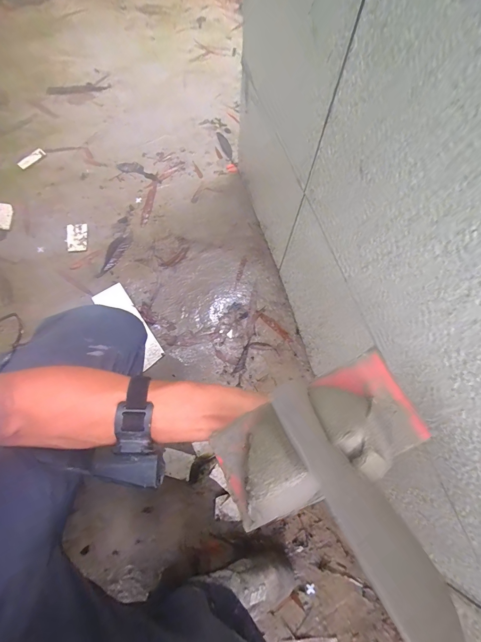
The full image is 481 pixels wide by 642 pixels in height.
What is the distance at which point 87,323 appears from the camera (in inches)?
17.30

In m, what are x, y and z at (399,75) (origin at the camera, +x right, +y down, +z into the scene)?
(0.142, -0.220, 0.270)

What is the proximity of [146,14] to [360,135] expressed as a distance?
1.738 m

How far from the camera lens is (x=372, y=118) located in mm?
317

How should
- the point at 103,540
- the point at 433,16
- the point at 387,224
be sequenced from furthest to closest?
the point at 103,540, the point at 387,224, the point at 433,16

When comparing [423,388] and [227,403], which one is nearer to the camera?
[227,403]

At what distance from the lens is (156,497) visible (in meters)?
0.645

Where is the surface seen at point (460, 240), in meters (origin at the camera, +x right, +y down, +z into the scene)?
(0.185, -0.068, 0.254)

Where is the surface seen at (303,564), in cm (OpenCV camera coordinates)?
(13.3, 50.8, 63.0)

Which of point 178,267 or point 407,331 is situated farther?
point 178,267

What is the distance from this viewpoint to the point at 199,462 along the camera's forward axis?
0.657 metres

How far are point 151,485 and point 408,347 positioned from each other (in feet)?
1.062

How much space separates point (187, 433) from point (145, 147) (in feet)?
3.259

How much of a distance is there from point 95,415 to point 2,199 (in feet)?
3.106

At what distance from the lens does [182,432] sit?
32.2cm

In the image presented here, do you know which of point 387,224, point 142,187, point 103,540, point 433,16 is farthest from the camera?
point 142,187

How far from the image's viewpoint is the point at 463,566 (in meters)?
0.375

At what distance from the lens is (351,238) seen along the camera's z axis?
41.5 cm

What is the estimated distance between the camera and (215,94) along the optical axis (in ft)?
3.834

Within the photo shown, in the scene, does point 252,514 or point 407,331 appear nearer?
point 252,514

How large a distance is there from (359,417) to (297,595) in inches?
24.03

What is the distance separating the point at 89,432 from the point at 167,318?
462 mm

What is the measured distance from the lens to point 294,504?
25.6 cm
